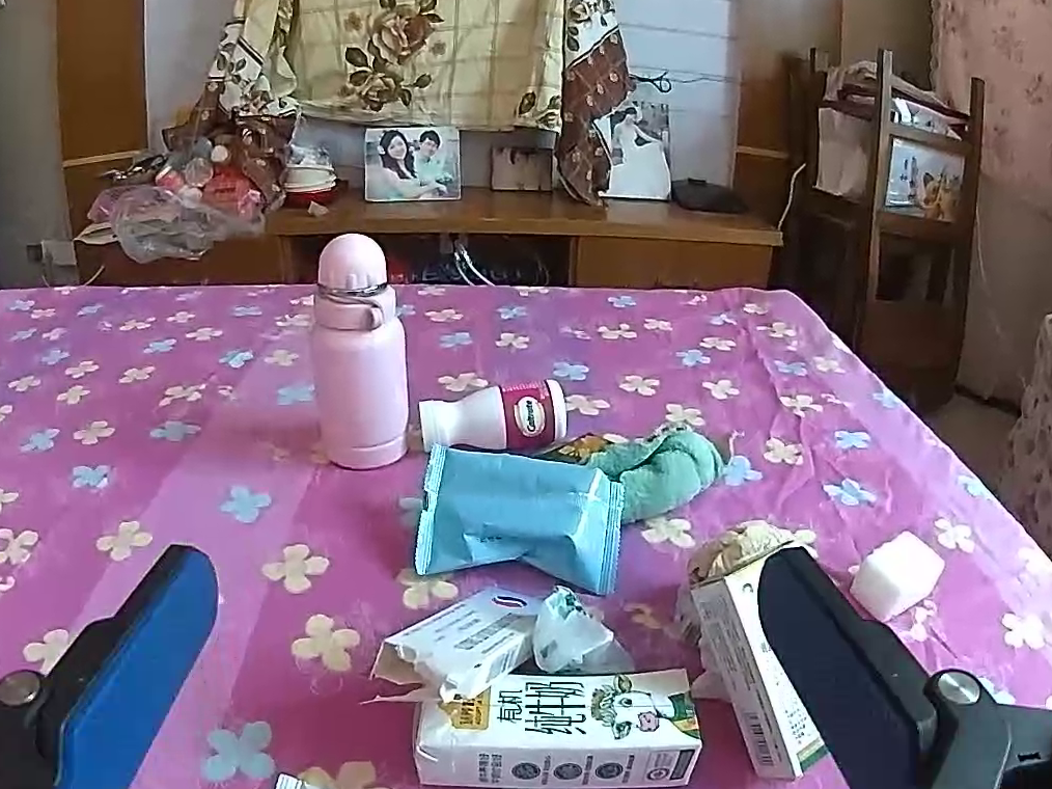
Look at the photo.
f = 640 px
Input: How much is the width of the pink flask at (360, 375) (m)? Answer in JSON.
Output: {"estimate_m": 0.066}
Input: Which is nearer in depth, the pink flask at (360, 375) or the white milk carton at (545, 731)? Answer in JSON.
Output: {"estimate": "white milk carton"}
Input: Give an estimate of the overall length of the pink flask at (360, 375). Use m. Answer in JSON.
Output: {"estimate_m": 0.172}
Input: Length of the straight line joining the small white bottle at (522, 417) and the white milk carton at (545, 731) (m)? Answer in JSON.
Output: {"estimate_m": 0.270}
